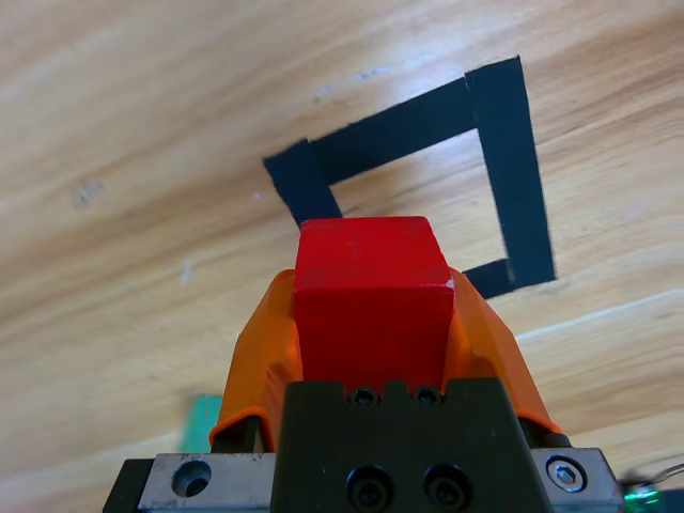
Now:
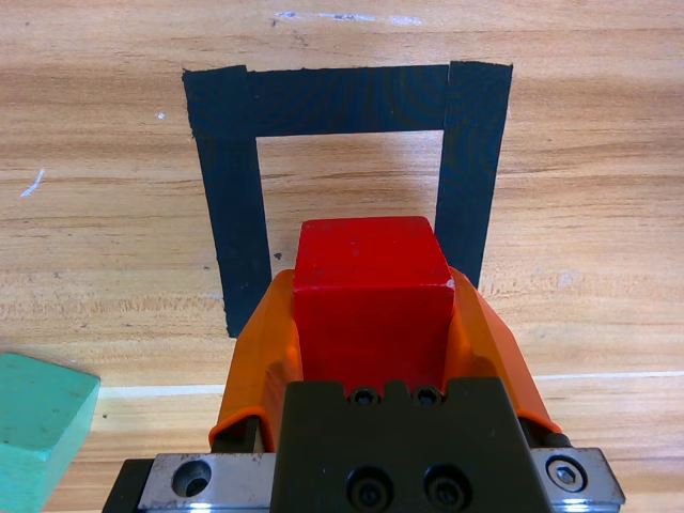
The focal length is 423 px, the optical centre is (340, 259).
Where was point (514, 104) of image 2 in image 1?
[532, 85]
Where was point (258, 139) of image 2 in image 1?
[330, 187]
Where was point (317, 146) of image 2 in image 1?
[379, 176]
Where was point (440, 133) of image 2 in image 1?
[474, 131]
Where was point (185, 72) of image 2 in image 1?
[264, 159]
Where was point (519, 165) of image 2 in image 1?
[554, 131]
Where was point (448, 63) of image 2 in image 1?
[463, 76]
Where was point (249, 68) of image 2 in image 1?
[309, 139]
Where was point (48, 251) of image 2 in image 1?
[207, 316]
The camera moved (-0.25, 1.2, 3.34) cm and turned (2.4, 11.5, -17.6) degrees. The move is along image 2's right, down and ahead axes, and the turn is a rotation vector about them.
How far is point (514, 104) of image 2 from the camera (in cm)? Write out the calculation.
In image 1: (532, 85)
Lens distortion: small
Corrected for the turn = (532, 85) rotated by (-2.4, -11.5, 17.6) degrees = (473, 165)
Disparity in y = 165 − 104 = 61 px
Pixels from centre = 165 − 259 = -94 px
Depth = (focal length × move down − pixels from centre × move ahead) / disparity = (423 × 1.2 − (-94) × 3.34) / 61 = (507.6 − (-313.96)) / 61 = 821.56 / 61 = 13.5 cm
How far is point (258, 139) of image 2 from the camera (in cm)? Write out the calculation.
In image 1: (330, 187)
Lens distortion: small
Corrected for the turn = (330, 187) rotated by (-2.4, -11.5, 17.6) degrees = (265, 191)
Disparity in y = 191 − 139 = 52 px
Pixels from centre = 191 − 259 = -68 px
Depth = (focal length × move down − pixels from centre × move ahead) / disparity = (423 × 1.2 − (-68) × 3.34) / 52 = (507.6 − (-227.12)) / 52 = 734.72 / 52 = 14.1 cm
